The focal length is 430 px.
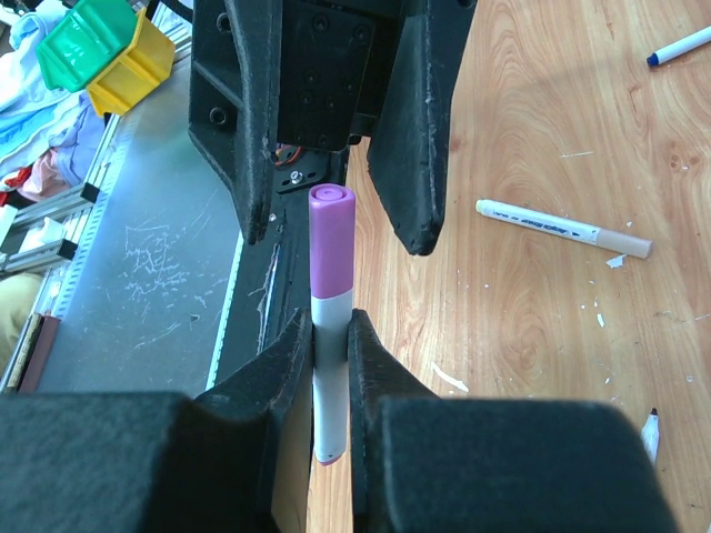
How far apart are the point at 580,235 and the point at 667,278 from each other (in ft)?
0.18

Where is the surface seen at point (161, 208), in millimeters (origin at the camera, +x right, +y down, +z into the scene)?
(-273, -79, 616)

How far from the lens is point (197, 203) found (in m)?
0.57

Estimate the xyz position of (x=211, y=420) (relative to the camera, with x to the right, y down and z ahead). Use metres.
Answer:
(-0.013, 0.015, 0.041)

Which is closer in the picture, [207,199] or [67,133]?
[207,199]

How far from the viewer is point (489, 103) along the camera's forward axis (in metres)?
0.39

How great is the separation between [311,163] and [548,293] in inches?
11.16

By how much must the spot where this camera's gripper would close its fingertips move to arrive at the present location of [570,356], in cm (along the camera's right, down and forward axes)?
(14.6, 4.0, 12.7)

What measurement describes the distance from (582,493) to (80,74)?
0.94 metres

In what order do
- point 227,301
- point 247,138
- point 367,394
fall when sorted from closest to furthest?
point 367,394
point 247,138
point 227,301

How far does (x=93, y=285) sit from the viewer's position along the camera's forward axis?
62.4 centimetres

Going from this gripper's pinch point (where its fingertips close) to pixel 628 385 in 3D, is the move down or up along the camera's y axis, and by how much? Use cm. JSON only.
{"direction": "down", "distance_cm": 5.3}

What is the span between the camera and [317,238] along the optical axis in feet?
0.36

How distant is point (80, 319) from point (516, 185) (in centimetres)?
59.2

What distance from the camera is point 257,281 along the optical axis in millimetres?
449

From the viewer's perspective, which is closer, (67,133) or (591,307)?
(591,307)

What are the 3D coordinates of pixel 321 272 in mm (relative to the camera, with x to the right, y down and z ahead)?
(-8, 2, 116)

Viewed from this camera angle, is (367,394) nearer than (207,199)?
Yes

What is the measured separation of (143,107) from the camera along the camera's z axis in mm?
810

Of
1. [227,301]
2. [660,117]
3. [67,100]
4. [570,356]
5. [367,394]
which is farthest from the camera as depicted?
[67,100]

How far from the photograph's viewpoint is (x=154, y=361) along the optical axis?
0.48 m

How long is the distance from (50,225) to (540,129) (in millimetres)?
820

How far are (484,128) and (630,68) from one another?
11.6 centimetres

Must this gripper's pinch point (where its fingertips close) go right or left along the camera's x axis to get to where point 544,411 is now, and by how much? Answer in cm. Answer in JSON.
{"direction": "right", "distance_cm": 2.1}

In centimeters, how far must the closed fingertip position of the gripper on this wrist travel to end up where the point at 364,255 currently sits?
24.8

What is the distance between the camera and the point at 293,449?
0.07 meters

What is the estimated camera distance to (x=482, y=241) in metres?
0.34
